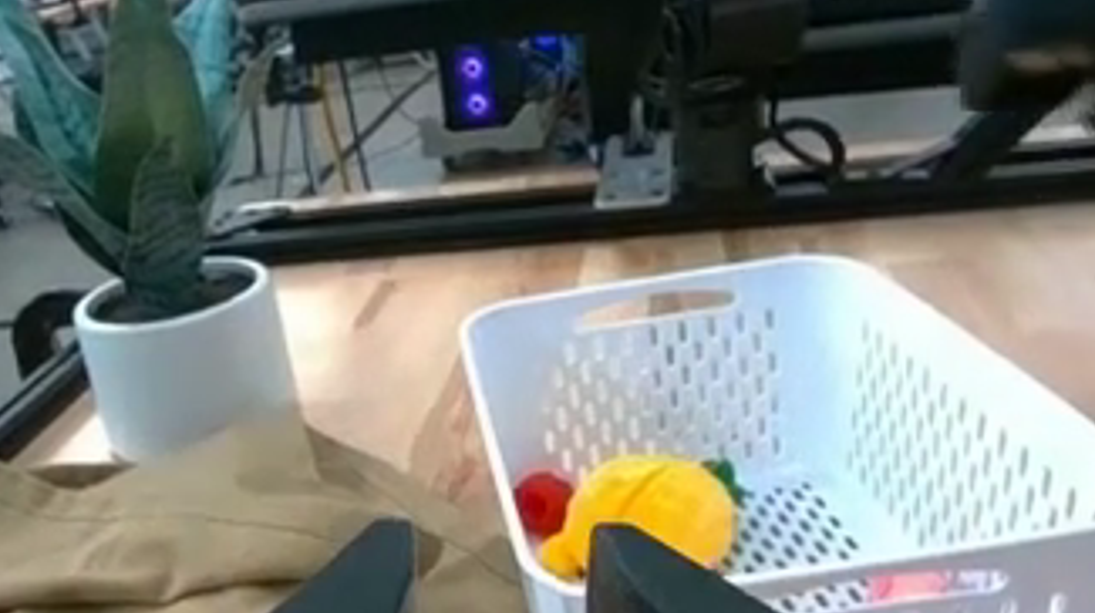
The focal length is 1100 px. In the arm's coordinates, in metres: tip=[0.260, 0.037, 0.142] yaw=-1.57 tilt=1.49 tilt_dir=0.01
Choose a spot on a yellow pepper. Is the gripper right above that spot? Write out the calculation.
Yellow pepper: pixel (655, 503)
Spot straight below the gripper: below the picture
Offset right in the picture ≈ 0.048 m
Offset up in the picture ≈ 0.202 m
Picture right, in the arm's axes = (cos(yaw), sin(yaw)) = (cos(-1.57), sin(-1.57)) = (0.001, -1.000)
Picture up, in the arm's axes = (-sin(yaw), cos(yaw)) = (1.000, 0.001)
Move = offset right × picture right + offset up × picture up = 0.048 × (0.001, -1.000) + 0.202 × (1.000, 0.001) = (0.202, -0.048) m
Target = tip + move = (0.260, 0.037) + (0.202, -0.048) = (0.462, -0.011) m
Length of the move = √(0.202² + (-0.048)²) = 0.208 m
Lined up (within 0.02 m)? 0.208 ≥ 0.02, so no
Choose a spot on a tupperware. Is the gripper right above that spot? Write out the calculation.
Tupperware: pixel (833, 490)
Spot straight below the gripper: below the picture
Offset right in the picture ≈ 0.125 m
Offset up in the picture ≈ 0.265 m
Picture right, in the arm's axes = (cos(yaw), sin(yaw)) = (cos(-1.57), sin(-1.57)) = (0.001, -1.000)
Picture up, in the arm's axes = (-sin(yaw), cos(yaw)) = (1.000, 0.001)
Move = offset right × picture right + offset up × picture up = 0.125 × (0.001, -1.000) + 0.265 × (1.000, 0.001) = (0.265, -0.125) m
Target = tip + move = (0.260, 0.037) + (0.265, -0.125) = (0.525, -0.088) m
Length of the move = √(0.265² + (-0.125)²) = 0.293 m
Lined up (within 0.02 m)? 0.293 ≥ 0.02, so no
